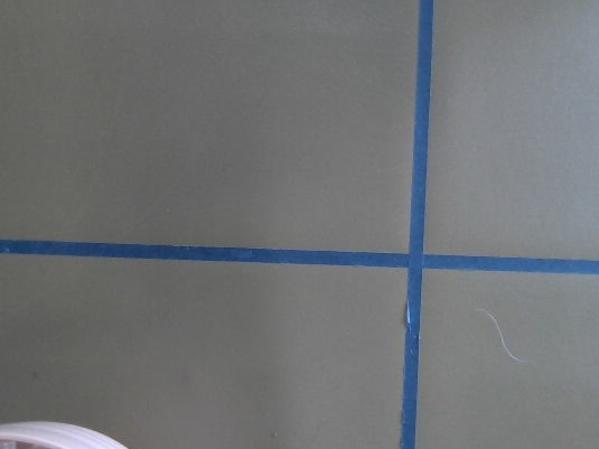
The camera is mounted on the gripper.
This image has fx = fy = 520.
Query: How far back from the lens is point column 373, row 382?
Options: 239 mm | 366 mm
Result: 366 mm
Query: Give me the depth of point column 192, row 259.
Options: 899 mm | 372 mm | 578 mm
Result: 372 mm
Query: How far is point column 467, row 331 from point column 543, row 394?
Options: 71 mm | 33 mm | 15 mm
Result: 71 mm
Query: What's the distance to point column 101, row 218 from the camera position?
Options: 374 mm | 742 mm
Result: 374 mm
Query: What's the distance from my viewpoint to point column 540, row 184?
Options: 564 mm | 365 mm
Result: 365 mm
Query: Depth to point column 467, row 331, please.
Options: 365 mm | 1412 mm | 718 mm | 2779 mm
Result: 365 mm
